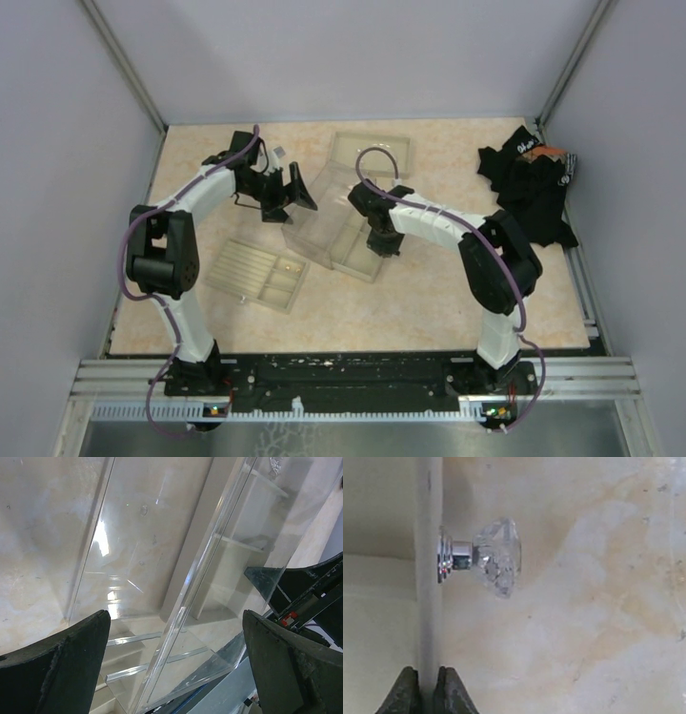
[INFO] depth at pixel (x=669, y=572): 168 millimetres.
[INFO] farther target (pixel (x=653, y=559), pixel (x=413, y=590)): Pixel (x=653, y=559).
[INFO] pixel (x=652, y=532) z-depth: 161 millimetres.
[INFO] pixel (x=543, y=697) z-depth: 188 millimetres.
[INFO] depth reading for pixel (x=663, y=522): 160 millimetres.
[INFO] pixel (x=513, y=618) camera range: 171 millimetres.
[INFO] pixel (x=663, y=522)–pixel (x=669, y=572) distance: 17 millimetres.
